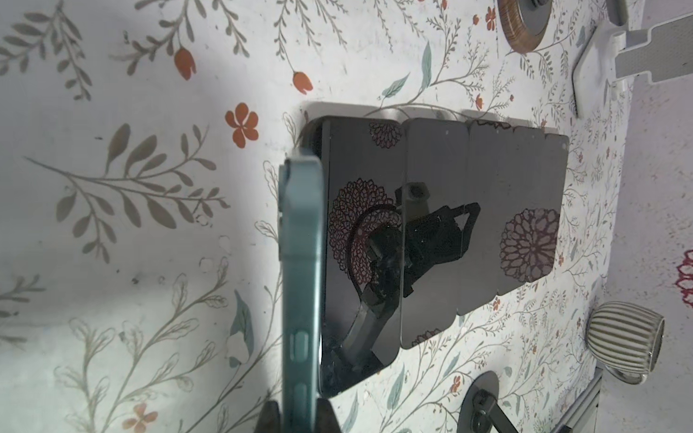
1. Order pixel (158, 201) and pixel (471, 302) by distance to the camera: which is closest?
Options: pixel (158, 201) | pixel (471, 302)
pixel (158, 201)
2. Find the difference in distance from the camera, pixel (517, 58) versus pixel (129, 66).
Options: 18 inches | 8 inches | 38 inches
8 inches
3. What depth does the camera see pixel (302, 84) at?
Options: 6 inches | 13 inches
6 inches
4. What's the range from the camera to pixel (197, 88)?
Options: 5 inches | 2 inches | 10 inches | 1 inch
5 inches
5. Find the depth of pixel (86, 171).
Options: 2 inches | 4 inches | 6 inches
4 inches
